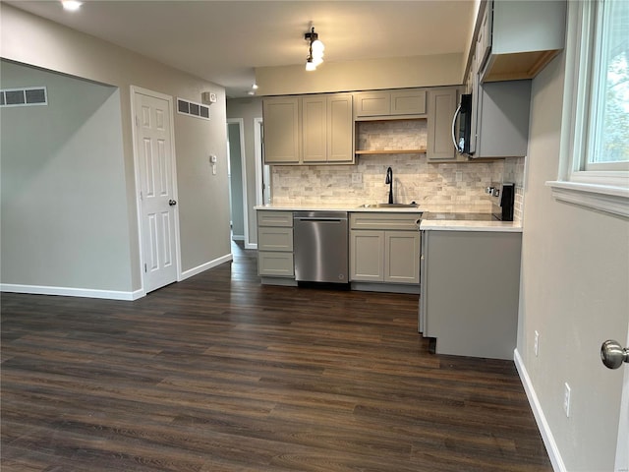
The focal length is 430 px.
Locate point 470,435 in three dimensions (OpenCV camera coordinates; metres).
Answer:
(0.74, 0.95, 2.07)

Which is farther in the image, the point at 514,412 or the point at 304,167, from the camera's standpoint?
the point at 304,167

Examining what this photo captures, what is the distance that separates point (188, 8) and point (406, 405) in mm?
3116

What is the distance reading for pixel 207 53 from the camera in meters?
4.44

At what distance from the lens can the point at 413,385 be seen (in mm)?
2568

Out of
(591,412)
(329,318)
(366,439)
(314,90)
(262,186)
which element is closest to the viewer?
(591,412)

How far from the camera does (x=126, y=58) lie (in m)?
4.29

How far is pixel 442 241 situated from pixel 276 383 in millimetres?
1421

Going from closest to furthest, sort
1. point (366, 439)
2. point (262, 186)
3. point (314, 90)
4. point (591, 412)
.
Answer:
1. point (591, 412)
2. point (366, 439)
3. point (314, 90)
4. point (262, 186)

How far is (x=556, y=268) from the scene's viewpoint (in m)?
1.94

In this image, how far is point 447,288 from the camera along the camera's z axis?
2.95 m

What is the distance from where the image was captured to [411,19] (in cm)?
349

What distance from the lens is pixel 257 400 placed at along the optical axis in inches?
95.5

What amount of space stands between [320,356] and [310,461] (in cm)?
111

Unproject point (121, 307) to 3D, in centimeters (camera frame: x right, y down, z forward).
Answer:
(-188, 69, 421)

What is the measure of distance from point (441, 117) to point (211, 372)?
3430 mm

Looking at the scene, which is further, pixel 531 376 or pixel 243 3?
pixel 243 3

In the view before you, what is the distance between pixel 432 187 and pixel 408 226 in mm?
765

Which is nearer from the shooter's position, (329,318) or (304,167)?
(329,318)

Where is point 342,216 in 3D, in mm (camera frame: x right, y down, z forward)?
(298, -204, 4609)

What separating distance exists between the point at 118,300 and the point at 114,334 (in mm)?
1044

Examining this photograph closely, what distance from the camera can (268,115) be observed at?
5.05 meters

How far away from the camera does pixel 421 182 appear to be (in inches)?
195
